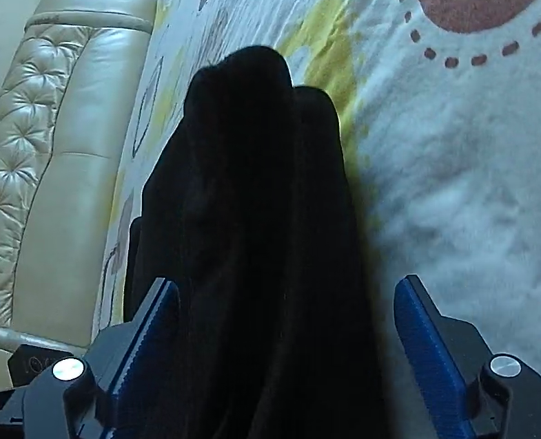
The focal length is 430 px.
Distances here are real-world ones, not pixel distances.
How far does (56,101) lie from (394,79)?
1485 mm

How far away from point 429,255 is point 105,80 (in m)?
1.513

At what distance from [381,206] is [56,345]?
3.747ft

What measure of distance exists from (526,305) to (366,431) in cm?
6.1

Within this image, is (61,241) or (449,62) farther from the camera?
(61,241)

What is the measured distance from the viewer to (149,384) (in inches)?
3.68

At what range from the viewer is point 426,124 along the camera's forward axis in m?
0.129

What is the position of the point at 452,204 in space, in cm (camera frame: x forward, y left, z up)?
(11.4, -5.2, 0.4)

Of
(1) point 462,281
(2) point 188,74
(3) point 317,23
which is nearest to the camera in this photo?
(1) point 462,281

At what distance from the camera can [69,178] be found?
124.5 cm

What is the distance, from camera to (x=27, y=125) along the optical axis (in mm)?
1286

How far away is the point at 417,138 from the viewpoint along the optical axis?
13.1 cm

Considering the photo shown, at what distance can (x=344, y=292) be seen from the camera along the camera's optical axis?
13.0cm

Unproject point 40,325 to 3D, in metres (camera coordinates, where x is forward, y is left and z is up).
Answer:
(1.038, 0.643, -0.308)

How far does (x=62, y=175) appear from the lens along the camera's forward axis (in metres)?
1.244

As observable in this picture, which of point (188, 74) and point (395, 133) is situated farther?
point (188, 74)

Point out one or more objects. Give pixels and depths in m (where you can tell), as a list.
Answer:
- padded headboard (36,143): 1.268 m
- pants (256,267)

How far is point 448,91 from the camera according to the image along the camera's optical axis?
12.1cm
